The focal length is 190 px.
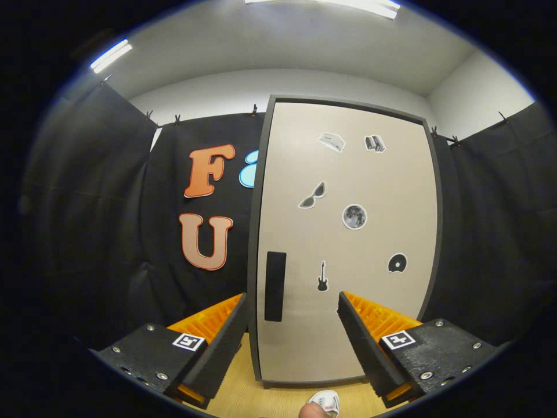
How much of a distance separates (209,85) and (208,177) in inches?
51.64

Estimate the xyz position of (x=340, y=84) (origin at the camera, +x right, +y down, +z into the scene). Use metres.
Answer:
(0.538, -1.349, 1.339)

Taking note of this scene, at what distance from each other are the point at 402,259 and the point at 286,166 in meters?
0.283

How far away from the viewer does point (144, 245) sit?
84.0 cm

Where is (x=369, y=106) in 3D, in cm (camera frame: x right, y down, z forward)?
(19.7, -26.9, 33.3)

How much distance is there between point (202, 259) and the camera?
0.833 meters

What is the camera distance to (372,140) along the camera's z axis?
315 millimetres

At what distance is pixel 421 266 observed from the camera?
27.2cm

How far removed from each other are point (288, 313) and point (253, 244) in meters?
0.151

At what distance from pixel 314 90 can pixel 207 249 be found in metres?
1.587

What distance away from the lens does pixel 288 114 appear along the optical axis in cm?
33.9

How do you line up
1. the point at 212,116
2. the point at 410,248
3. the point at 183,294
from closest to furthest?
1. the point at 410,248
2. the point at 183,294
3. the point at 212,116

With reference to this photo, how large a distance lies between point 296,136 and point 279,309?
1.157 ft

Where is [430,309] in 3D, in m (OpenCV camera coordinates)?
(0.846, 0.648, 0.661)

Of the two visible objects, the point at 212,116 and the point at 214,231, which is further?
the point at 212,116

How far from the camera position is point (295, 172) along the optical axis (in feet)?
1.040

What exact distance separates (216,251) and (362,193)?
28.52 inches

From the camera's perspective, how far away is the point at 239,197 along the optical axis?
2.838ft

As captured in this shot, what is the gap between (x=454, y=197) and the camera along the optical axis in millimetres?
760

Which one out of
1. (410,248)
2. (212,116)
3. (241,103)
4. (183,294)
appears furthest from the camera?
(241,103)

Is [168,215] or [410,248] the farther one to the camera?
[168,215]

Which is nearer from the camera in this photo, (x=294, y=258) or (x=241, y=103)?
(x=294, y=258)

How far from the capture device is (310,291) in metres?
0.286
